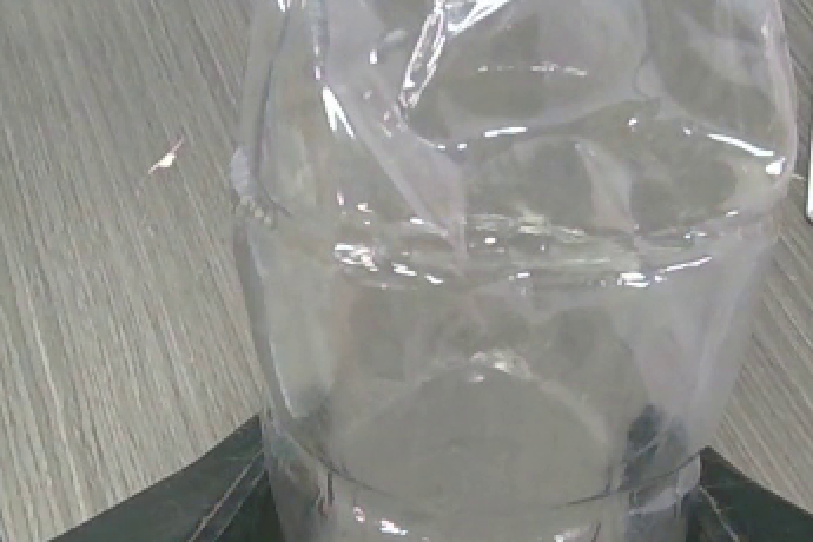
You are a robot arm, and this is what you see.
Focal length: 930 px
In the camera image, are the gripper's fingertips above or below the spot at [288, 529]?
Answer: Above
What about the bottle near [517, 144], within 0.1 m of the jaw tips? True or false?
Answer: True
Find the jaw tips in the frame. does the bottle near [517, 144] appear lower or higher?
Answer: Higher
